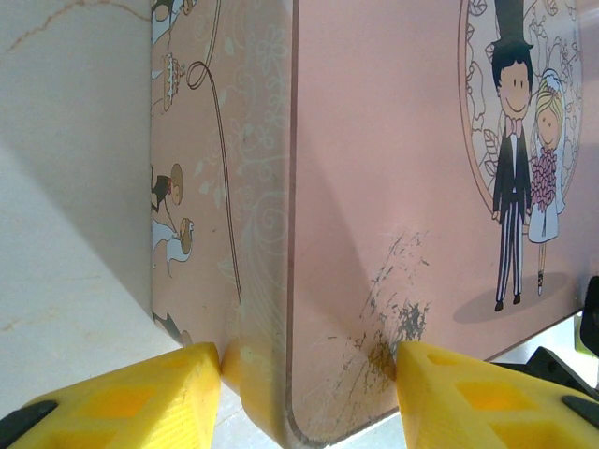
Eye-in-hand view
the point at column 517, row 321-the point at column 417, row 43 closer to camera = point at column 417, row 43
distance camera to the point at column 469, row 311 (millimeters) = 118
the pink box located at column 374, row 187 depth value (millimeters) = 86
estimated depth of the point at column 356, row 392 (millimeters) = 86
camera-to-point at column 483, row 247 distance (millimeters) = 121
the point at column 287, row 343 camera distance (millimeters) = 73
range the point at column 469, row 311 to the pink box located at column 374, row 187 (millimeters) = 61
